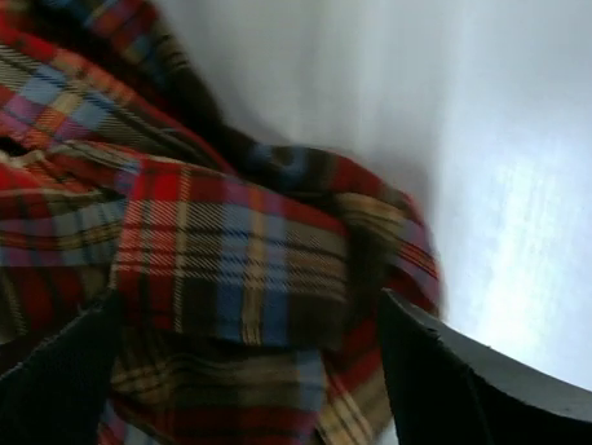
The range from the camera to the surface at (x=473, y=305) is one hundred ninety-seven millimetres.
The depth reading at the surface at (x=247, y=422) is one hundred sixty-two millimetres.
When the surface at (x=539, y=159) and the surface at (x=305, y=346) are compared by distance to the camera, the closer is the surface at (x=305, y=346).
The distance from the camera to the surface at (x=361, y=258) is one hundred seventy-eight millimetres.
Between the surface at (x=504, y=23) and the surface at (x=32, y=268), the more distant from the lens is the surface at (x=504, y=23).
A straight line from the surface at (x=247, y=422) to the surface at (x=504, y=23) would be one hundred fifty-nine millimetres long.
